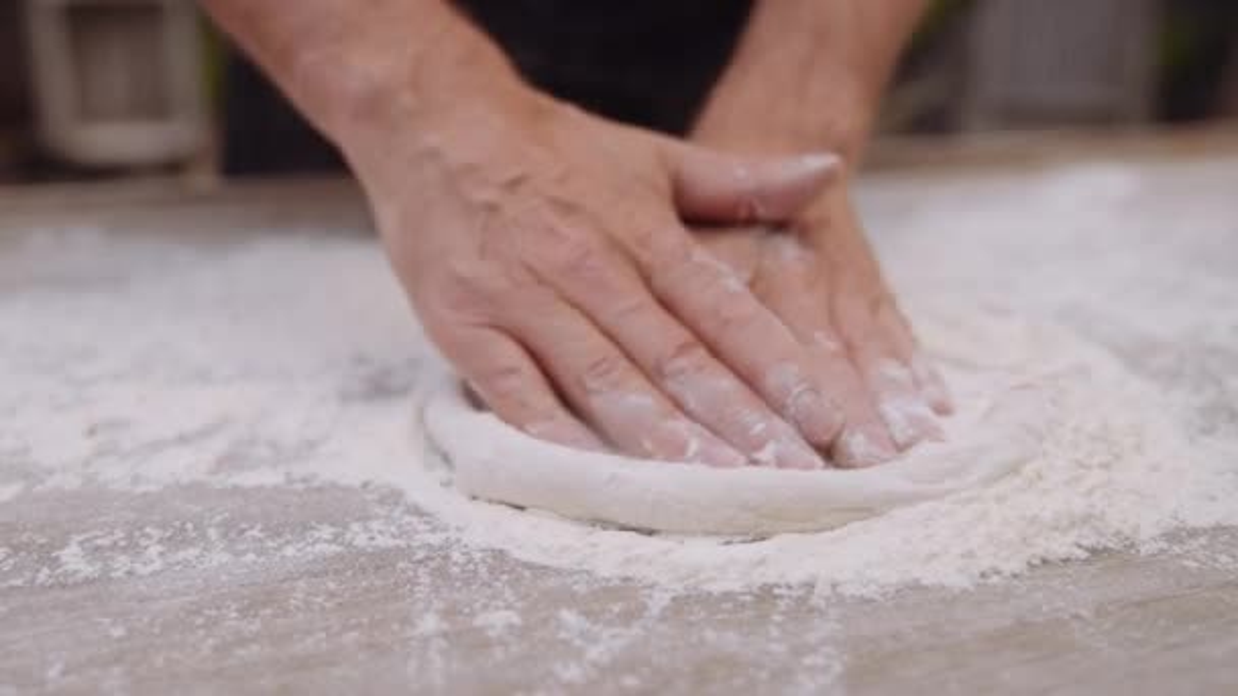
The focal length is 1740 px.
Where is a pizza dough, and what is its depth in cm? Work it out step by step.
Position in the image: (734, 493)
Edge pixels: (453, 481), (1039, 450)
Span in pixels = sqrt((1039 - 453)^2 + (481 - 450)^2) = 587 px
True span ≈ 17.5 cm
Depth = focal length * true span / span in pixels = 1740 * 17.5 / 587 = 51.9 cm
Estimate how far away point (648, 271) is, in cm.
57.2
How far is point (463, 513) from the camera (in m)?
0.522
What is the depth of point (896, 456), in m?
0.529
